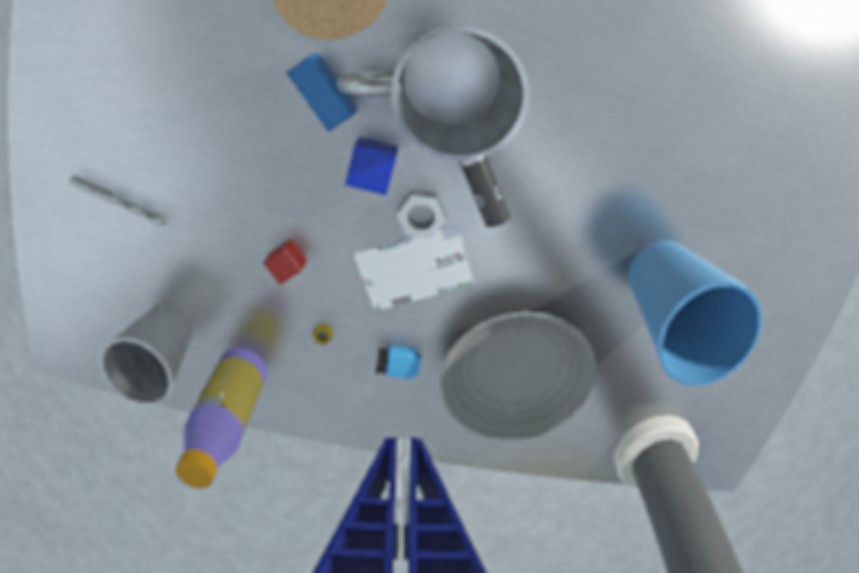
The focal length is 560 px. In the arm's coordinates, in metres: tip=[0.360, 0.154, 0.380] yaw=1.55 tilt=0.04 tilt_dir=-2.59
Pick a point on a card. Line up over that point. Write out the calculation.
Card: pixel (415, 268)
Going straight down, the gripper lands at: (417, 168)
Error right in the picture ≈ 0.001 m
Error up in the picture ≈ -0.083 m
Picture right, in the arm's axes = (cos(yaw), sin(yaw)) = (cos(1.55), sin(1.55)) = (0.021, 1.000)
Picture up, in the arm's axes = (-sin(yaw), cos(yaw)) = (-1.000, 0.021)
Move = error right × picture right + error up × picture up = 0.001 × (0.021, 1.000) + (-0.083) × (-1.000, 0.021) = (0.083, -0.001) m
Goal = tip + move = (0.360, 0.154) + (0.083, -0.001) = (0.443, 0.153) m
Distance to move = √(0.083² + (-0.001)²) = 0.083 m
Lined up before moving (within 0.02 m)? 0.083 ≥ 0.02, so no
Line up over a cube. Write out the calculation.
Cube: pixel (371, 166)
Going straight down, the gripper lands at: (417, 168)
Error right in the picture ≈ -0.031 m
Error up in the picture ≈ 0.007 m
Picture right, in the arm's axes = (cos(yaw), sin(yaw)) = (cos(1.55), sin(1.55)) = (0.021, 1.000)
Picture up, in the arm's axes = (-sin(yaw), cos(yaw)) = (-1.000, 0.021)
Move = error right × picture right + error up × picture up = -0.031 × (0.021, 1.000) + 0.007 × (-1.000, 0.021) = (-0.008, -0.031) m
Goal = tip + move = (0.360, 0.154) + (-0.008, -0.031) = (0.352, 0.123) m
Distance to move = √((-0.008)² + (-0.031)²) = 0.032 m
Lined up before moving (within 0.02 m)? 0.032 ≥ 0.02, so no
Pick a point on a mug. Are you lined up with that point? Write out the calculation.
Mug: pixel (452, 93)
Going straight down, the gripper lands at: (417, 168)
Error right in the picture ≈ 0.024 m
Error up in the picture ≈ 0.059 m
Picture right, in the arm's axes = (cos(yaw), sin(yaw)) = (cos(1.55), sin(1.55)) = (0.021, 1.000)
Picture up, in the arm's axes = (-sin(yaw), cos(yaw)) = (-1.000, 0.021)
Move = error right × picture right + error up × picture up = 0.024 × (0.021, 1.000) + 0.059 × (-1.000, 0.021) = (-0.058, 0.025) m
Goal = tip + move = (0.360, 0.154) + (-0.058, 0.025) = (0.302, 0.179) m
Distance to move = √((-0.058)² + 0.025²) = 0.063 m
Lined up (within 0.02 m)? 0.063 ≥ 0.02, so no
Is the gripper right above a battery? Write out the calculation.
Battery: pixel (487, 192)
Going straight down, the gripper lands at: (417, 168)
Error right in the picture ≈ 0.051 m
Error up in the picture ≈ -0.011 m
Picture right, in the arm's axes = (cos(yaw), sin(yaw)) = (cos(1.55), sin(1.55)) = (0.021, 1.000)
Picture up, in the arm's axes = (-sin(yaw), cos(yaw)) = (-1.000, 0.021)
Move = error right × picture right + error up × picture up = 0.051 × (0.021, 1.000) + (-0.011) × (-1.000, 0.021) = (0.012, 0.051) m
Goal = tip + move = (0.360, 0.154) + (0.012, 0.051) = (0.372, 0.205) m
Distance to move = √(0.012² + 0.051²) = 0.052 m
Lined up (within 0.02 m)? 0.052 ≥ 0.02, so no
